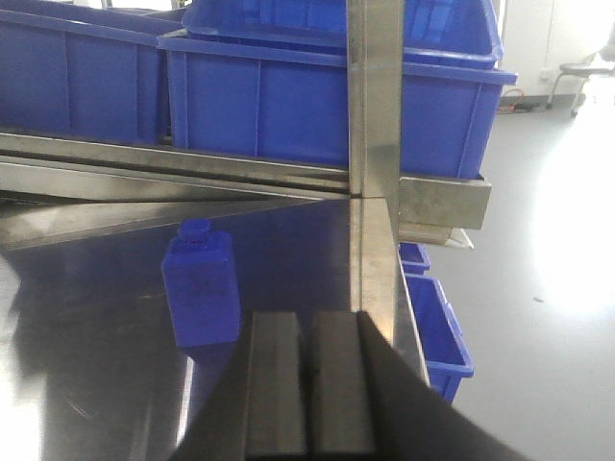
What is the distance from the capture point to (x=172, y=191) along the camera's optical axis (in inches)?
24.78

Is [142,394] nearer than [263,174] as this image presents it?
Yes

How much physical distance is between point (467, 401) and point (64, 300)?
1.153m

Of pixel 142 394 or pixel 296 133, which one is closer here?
pixel 142 394

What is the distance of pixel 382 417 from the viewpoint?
3.08 inches

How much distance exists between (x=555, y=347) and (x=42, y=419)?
153.0 cm

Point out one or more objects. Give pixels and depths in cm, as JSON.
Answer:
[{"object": "post", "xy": [375, 144], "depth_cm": 57.2}]

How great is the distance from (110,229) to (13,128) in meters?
0.276

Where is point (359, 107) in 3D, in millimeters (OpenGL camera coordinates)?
(59, 129, -559)

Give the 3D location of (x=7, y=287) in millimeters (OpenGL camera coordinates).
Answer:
(-272, -63, -434)

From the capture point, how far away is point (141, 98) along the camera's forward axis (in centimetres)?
70.2

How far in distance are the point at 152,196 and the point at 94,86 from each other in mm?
200

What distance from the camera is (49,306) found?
0.400 m

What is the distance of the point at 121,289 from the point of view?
16.61 inches

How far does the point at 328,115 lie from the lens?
0.634 m

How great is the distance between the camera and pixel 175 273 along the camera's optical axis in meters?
0.317

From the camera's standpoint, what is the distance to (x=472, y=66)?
60.1cm

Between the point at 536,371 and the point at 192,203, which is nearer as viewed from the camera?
the point at 192,203
